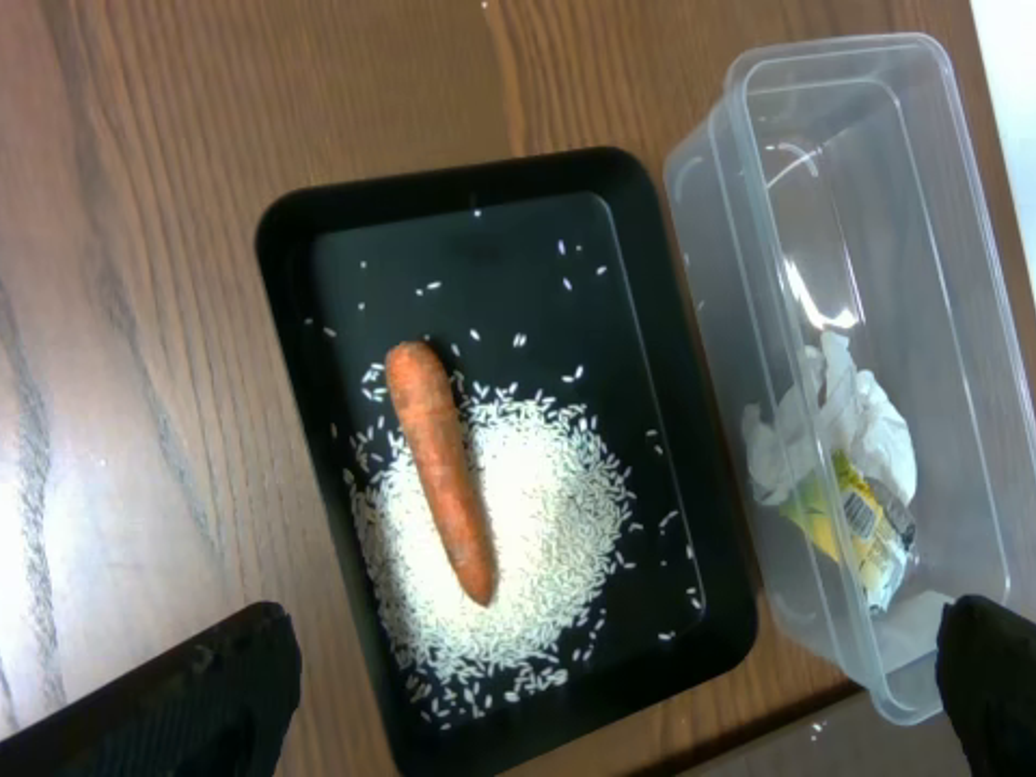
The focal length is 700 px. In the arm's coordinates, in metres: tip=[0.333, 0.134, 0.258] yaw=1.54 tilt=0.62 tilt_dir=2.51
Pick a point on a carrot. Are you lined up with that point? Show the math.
Carrot: pixel (417, 378)
Where the gripper would land if lowered vertically: (403, 479)
Gap right in the image: about 0.003 m
Gap up in the image: about 0.047 m
Image right, in the arm's axes = (cos(yaw), sin(yaw)) = (cos(1.54), sin(1.54)) = (0.031, 1.000)
Image up, in the arm's axes = (-sin(yaw), cos(yaw)) = (-1.000, 0.031)
Move = gap right * image right + gap up * image up = 0.003 * (0.031, 1.000) + 0.047 * (-1.000, 0.031) = (-0.047, 0.004) m
Goal = tip + move = (0.333, 0.134) + (-0.047, 0.004) = (0.286, 0.138) m
Length of the move = sqrt((-0.047)^2 + 0.004^2) = 0.047 m
Lined up (within 0.02 m)? 0.047 >= 0.02, so no
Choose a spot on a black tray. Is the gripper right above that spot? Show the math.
Black tray: pixel (460, 227)
Where the gripper would land if lowered vertically: (403, 479)
Gap right in the image: about 0.025 m
Gap up in the image: about 0.126 m
Image right, in the arm's axes = (cos(yaw), sin(yaw)) = (cos(1.54), sin(1.54)) = (0.031, 1.000)
Image up, in the arm's axes = (-sin(yaw), cos(yaw)) = (-1.000, 0.031)
Move = gap right * image right + gap up * image up = 0.025 * (0.031, 1.000) + 0.126 * (-1.000, 0.031) = (-0.125, 0.029) m
Goal = tip + move = (0.333, 0.134) + (-0.125, 0.029) = (0.208, 0.163) m
Length of the move = sqrt((-0.125)^2 + 0.029^2) = 0.128 m
Lined up (within 0.02 m)? 0.128 >= 0.02, so no
